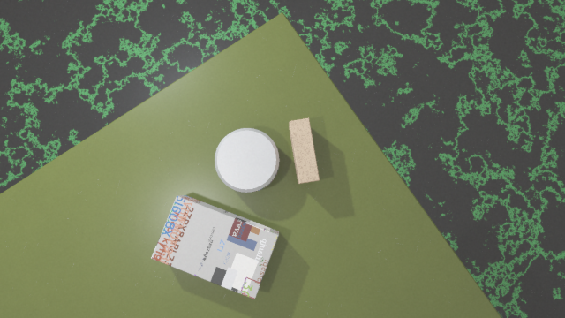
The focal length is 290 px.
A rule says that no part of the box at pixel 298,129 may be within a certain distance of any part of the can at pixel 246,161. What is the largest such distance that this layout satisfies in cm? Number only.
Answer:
2.0
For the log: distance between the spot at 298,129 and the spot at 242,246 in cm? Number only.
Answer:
16.5
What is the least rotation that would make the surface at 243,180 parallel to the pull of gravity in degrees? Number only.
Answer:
90
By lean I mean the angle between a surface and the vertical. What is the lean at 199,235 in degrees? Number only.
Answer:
90
